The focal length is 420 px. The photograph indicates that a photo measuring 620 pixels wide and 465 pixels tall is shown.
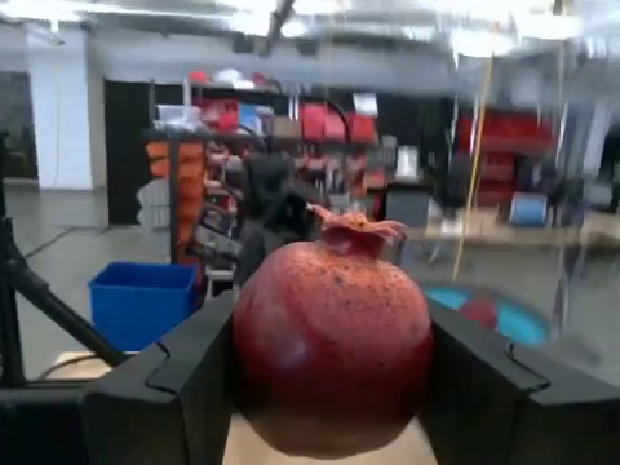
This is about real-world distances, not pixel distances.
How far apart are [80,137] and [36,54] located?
37.57 inches

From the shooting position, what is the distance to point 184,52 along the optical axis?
4.184 meters

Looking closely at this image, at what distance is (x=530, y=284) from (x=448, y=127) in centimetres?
180.7

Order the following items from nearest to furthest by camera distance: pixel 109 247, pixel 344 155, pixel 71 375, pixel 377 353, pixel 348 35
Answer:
pixel 377 353
pixel 71 375
pixel 344 155
pixel 109 247
pixel 348 35

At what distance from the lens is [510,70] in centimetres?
419.7

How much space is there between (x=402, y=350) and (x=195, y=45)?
15.333 feet

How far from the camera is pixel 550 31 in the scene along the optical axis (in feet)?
12.124

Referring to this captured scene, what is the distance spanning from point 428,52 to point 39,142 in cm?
427.9

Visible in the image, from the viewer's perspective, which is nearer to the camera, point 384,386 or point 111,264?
point 384,386

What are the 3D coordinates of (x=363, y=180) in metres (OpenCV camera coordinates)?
(0.276, -0.275, 2.227)

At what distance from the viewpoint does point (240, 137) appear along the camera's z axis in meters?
2.200

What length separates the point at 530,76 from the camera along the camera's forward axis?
4218 mm

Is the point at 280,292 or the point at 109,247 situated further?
the point at 109,247

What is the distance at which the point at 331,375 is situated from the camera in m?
0.074

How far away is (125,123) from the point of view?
371.0 cm

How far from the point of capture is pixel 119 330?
203.9cm

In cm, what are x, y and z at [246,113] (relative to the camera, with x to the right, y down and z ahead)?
(-33.6, -62.2, 215.0)

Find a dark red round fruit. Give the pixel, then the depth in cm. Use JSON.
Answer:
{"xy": [332, 342], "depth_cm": 7.5}
